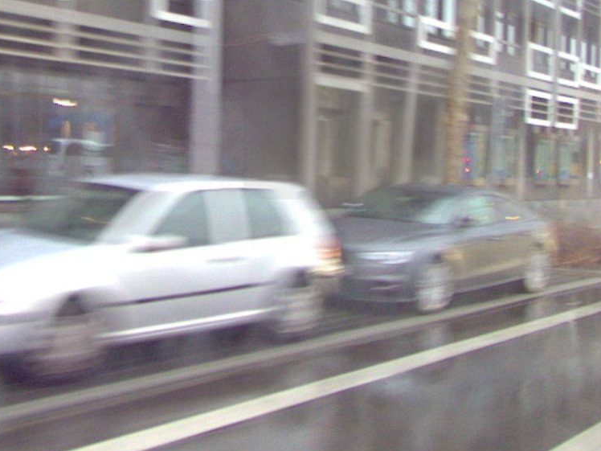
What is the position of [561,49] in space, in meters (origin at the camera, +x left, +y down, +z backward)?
(-8.92, -6.01, -30.41)

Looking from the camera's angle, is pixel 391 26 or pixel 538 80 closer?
pixel 391 26

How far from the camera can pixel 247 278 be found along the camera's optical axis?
22.5 feet

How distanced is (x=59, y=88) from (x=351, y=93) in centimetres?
793

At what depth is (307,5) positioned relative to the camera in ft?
59.9

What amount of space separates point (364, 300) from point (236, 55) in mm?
10865

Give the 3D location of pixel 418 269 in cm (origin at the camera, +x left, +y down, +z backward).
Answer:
(-122, 45, -920)

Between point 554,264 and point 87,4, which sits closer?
point 554,264

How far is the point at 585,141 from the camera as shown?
3644 centimetres

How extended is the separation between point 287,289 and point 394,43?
49.3ft

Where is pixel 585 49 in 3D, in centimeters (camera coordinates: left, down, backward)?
(-1150, -712, -3619)

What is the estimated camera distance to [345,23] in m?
19.3

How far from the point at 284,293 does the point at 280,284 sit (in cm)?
14

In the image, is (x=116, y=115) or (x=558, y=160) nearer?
(x=116, y=115)

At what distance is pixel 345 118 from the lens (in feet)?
73.0

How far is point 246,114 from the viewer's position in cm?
1908

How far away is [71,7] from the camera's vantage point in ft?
52.9

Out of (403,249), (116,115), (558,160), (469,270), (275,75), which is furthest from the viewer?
(558,160)

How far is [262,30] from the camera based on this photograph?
61.2 ft

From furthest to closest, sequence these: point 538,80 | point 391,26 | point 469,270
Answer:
point 538,80 > point 391,26 > point 469,270

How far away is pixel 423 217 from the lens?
33.1ft

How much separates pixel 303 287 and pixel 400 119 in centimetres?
1733

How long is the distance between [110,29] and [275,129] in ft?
14.8
